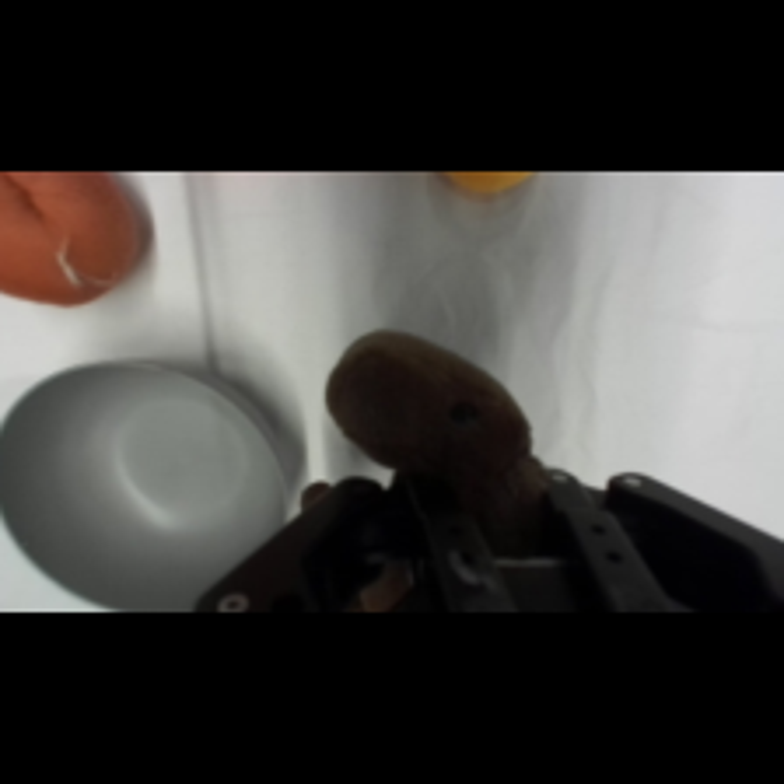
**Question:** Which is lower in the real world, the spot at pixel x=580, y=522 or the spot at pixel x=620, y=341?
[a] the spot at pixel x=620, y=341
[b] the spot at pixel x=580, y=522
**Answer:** a

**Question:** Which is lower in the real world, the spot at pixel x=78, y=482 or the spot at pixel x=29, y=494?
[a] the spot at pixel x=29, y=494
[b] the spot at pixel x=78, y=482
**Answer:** b

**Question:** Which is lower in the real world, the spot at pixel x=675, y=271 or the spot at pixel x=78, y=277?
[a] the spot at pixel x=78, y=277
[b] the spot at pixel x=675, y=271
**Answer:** b

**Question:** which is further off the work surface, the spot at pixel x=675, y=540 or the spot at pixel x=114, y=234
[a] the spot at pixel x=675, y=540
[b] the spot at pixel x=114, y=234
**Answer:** a

